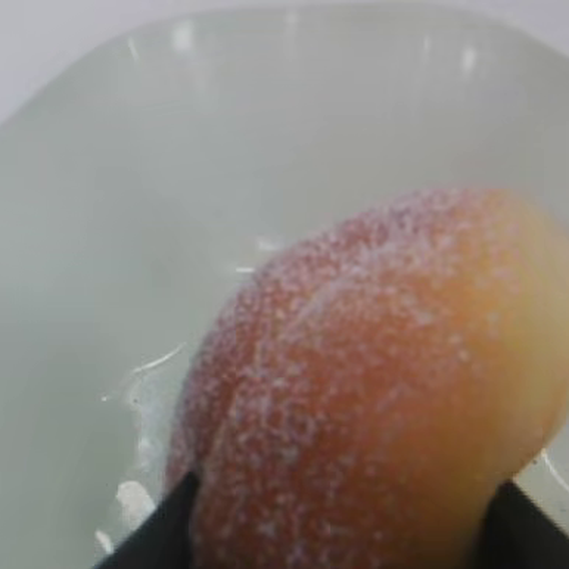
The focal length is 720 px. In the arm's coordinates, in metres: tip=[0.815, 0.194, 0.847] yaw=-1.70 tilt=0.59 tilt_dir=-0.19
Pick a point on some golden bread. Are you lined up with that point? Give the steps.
Golden bread: at (375, 442)
Spot straight below the gripper: (345, 521)
Offset right in the picture ≈ 0.001 m
Offset up in the picture ≈ 0.011 m
Picture right, in the arm's axes = (cos(yaw), sin(yaw)) = (cos(-1.70), sin(-1.70)) = (-0.129, -0.992)
Picture up, in the arm's axes = (-sin(yaw), cos(yaw)) = (0.992, -0.129)
Move = offset right × picture right + offset up × picture up = 0.001 × (-0.129, -0.992) + 0.011 × (0.992, -0.129) = (0.011, -0.002) m
Target = tip + move = (0.815, 0.194) + (0.011, -0.002) = (0.826, 0.192) m
Length of the move = √(0.011² + (-0.002)²) = 0.011 m
Lined up (within 0.02 m)? 0.011 < 0.02, so yes
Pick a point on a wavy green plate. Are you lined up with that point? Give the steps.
Wavy green plate: at (6, 295)
Spot straight below the gripper: (345, 521)
Offset right in the picture ≈ -0.077 m
Offset up in the picture ≈ 0.048 m
Picture right, in the arm's axes = (cos(yaw), sin(yaw)) = (cos(-1.70), sin(-1.70)) = (-0.129, -0.992)
Picture up, in the arm's axes = (-sin(yaw), cos(yaw)) = (0.992, -0.129)
Move = offset right × picture right + offset up × picture up = -0.077 × (-0.129, -0.992) + 0.048 × (0.992, -0.129) = (0.058, 0.070) m
Target = tip + move = (0.815, 0.194) + (0.058, 0.070) = (0.873, 0.264) m
Length of the move = √(0.058² + 0.070²) = 0.091 m
Lined up (within 0.02 m)? 0.091 ≥ 0.02, so no
